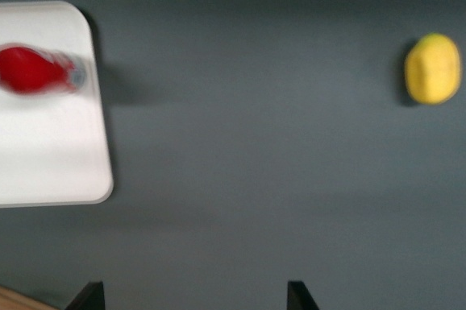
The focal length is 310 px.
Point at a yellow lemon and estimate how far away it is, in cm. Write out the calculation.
Position in the image: (432, 67)
Endpoints: (432, 33), (432, 104)
Span in pixels = 104 - 33 = 71 px
Real span ≈ 8.5 cm
Distance from the camera = focal length × real span / span in pixels = 310 × 8.5 / 71 = 37.1 cm
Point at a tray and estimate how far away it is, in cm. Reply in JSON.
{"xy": [22, 148], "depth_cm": 43.8}
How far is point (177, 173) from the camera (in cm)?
45.6
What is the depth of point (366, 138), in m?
0.447
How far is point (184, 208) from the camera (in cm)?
47.3
